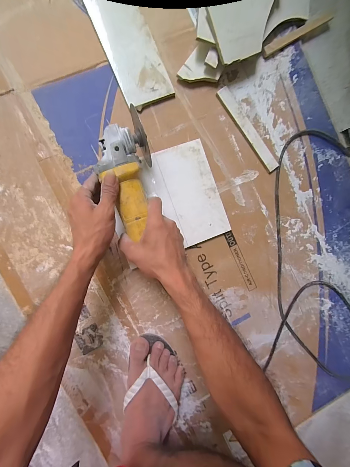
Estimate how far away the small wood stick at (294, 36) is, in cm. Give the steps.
Edge pixels: (263, 53), (330, 14)
Actual size: about 16.9 cm
Size in pixels = sqrt((330 - 263)^2 + (53 - 14)^2) = 78 px
Focal length: about 220 px
Depth = focal length * actual size / size in pixels = 220 * 16.9 / 78 = 47.7 cm
